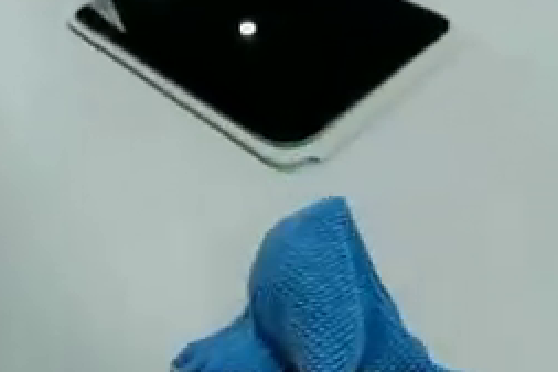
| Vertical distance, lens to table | 153 mm |
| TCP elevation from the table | 21 mm |
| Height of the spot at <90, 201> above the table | 0 mm |
